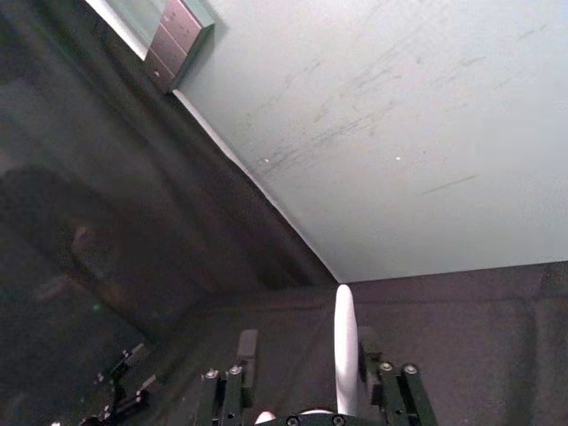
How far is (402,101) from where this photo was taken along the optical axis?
0.62m

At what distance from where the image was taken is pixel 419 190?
719 millimetres

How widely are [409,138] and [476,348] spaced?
446mm

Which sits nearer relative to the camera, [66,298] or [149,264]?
[66,298]

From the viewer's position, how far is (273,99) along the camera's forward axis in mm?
778

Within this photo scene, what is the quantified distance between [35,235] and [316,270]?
726mm

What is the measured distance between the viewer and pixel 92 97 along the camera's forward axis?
883 millimetres

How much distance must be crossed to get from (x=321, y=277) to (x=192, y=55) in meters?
0.69

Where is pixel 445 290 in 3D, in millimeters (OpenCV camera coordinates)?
(172, 82, 371)

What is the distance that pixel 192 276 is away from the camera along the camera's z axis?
0.99 metres

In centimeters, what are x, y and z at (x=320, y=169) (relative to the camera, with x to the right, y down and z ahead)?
(8.9, -10.6, 83.3)

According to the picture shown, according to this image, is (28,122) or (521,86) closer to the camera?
(521,86)

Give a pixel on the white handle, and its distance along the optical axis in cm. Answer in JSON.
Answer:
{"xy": [345, 346], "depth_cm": 16.5}

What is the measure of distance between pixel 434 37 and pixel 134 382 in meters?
0.92

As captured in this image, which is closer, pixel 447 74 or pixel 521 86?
pixel 521 86

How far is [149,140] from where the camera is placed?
3.042 ft

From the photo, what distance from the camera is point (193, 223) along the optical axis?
3.205ft

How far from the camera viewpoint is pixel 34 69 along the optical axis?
2.734 feet
